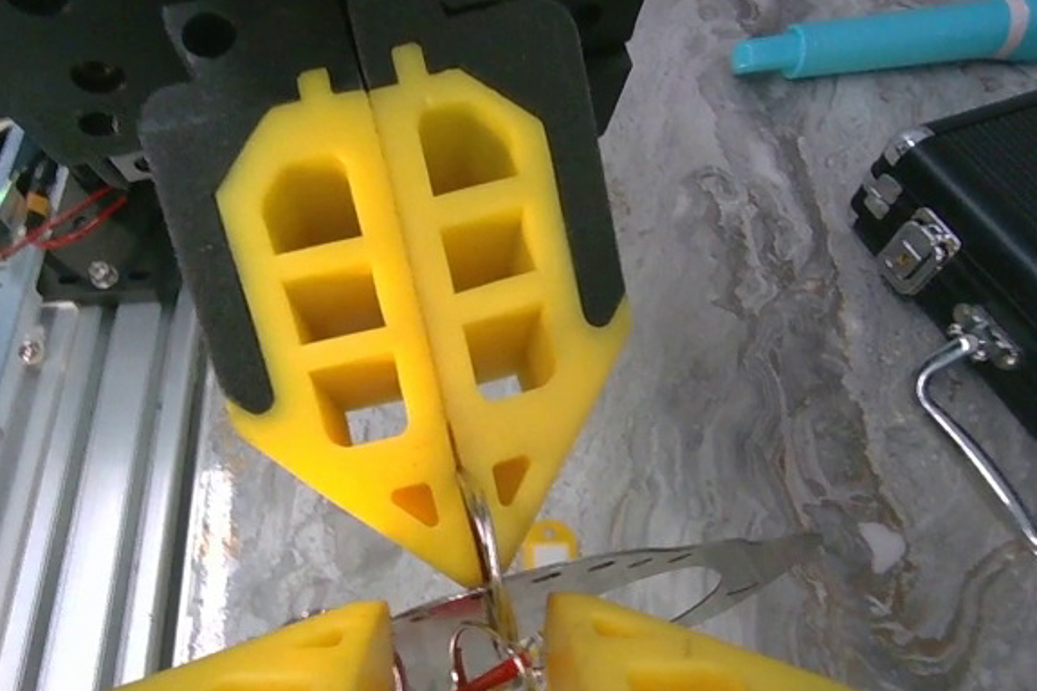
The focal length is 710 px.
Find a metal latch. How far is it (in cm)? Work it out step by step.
Location: (922, 246)
Edge pixels: (889, 280), (943, 225)
Apparent span = √((943 − 889)² + (280 − 225)²) = 77 px
Physical span ≈ 3.7 cm
Depth = focal length × physical span ÷ apparent span = 710 × 3.7 ÷ 77 = 34.1 cm
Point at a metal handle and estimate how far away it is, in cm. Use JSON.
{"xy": [962, 347], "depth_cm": 31.7}
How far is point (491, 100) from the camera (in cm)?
8.4
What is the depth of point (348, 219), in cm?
9.3
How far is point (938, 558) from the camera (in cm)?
29.4
